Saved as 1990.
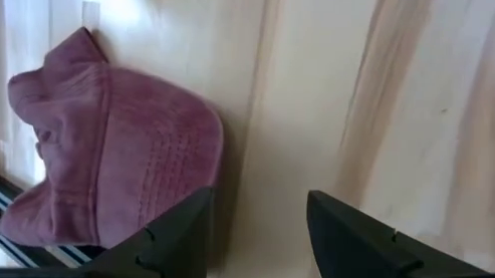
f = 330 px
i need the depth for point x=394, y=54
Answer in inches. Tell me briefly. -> Maybe 6.0 inches.
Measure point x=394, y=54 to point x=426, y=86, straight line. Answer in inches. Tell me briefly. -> About 0.8 inches, straight-line.
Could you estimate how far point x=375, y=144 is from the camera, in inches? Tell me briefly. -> Maybe 6.3 inches.
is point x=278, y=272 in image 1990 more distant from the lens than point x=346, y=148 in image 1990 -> yes
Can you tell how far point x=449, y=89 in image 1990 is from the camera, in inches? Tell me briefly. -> Looks like 5.6 inches.
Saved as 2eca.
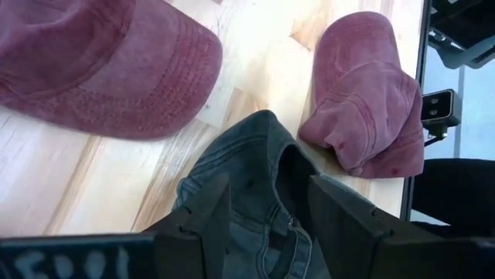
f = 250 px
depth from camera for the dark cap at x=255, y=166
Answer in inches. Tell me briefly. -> I'd say 9.3 inches.
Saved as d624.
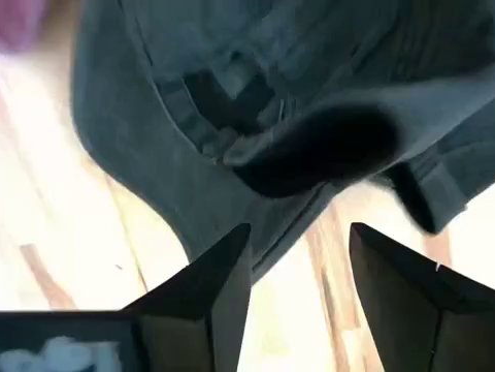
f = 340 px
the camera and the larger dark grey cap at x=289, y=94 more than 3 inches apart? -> yes
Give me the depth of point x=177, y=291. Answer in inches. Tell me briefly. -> Somewhere near 2.6 inches.
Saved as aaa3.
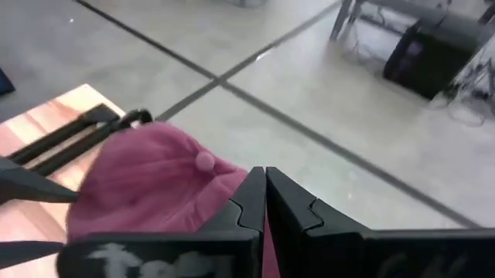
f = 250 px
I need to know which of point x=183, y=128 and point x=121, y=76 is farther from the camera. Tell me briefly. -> The farther one is point x=121, y=76.
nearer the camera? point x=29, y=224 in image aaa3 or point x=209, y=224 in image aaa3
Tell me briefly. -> It looks like point x=209, y=224 in image aaa3 is nearer.
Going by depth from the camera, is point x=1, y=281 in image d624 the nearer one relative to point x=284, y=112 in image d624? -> no
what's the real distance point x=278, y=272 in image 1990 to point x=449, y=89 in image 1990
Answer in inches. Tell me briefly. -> About 5.3 inches apart.
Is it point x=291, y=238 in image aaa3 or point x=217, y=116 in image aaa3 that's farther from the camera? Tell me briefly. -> Point x=217, y=116 in image aaa3 is more distant.
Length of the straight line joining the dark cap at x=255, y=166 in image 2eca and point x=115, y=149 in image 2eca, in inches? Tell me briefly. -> 4.8 inches or so.
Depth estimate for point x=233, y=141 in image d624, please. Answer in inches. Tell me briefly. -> Approximately 8.4 inches.
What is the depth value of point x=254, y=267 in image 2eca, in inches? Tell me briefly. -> Approximately 9.2 inches.
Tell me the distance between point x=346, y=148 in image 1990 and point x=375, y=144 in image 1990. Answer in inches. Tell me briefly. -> About 0.5 inches apart.
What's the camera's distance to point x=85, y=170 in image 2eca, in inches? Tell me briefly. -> That's 7.8 inches.
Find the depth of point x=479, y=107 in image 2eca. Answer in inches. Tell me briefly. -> 77.7 inches, roughly.
